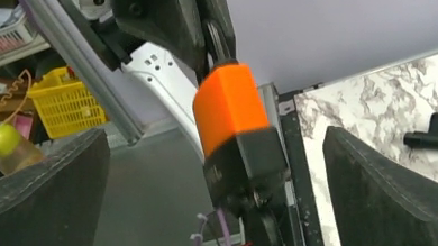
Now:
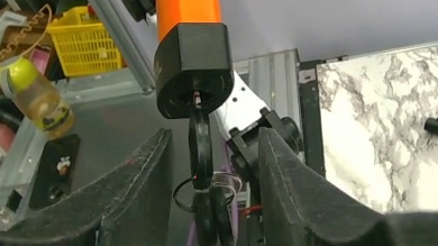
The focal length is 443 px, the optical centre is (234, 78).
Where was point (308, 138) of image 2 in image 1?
[294, 167]
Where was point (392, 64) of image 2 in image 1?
[366, 86]
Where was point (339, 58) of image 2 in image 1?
[315, 87]
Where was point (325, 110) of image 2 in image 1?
[307, 138]
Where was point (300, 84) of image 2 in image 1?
[281, 116]
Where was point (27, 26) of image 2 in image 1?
[7, 93]
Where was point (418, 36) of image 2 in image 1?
[387, 55]
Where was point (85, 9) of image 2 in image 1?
[65, 70]
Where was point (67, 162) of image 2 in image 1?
hidden
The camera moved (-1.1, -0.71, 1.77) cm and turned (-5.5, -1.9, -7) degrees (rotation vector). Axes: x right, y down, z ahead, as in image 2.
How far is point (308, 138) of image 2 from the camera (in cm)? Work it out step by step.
Match in image 1: (294, 167)
Lens distortion: small
Without the rotation = (294, 167) rotated by (5.5, 1.9, 7) degrees = (299, 131)
Parallax in x = 299 − 308 = -9 px, too small to triangulate
Depth by eye ≈ 70.1 cm
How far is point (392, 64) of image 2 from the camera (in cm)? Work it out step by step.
Match in image 1: (366, 86)
Lens distortion: small
Without the rotation = (366, 86) rotated by (5.5, 1.9, 7) degrees = (383, 61)
Parallax in x = 383 − 392 = -9 px, too small to triangulate
Depth by eye ≈ 75.7 cm
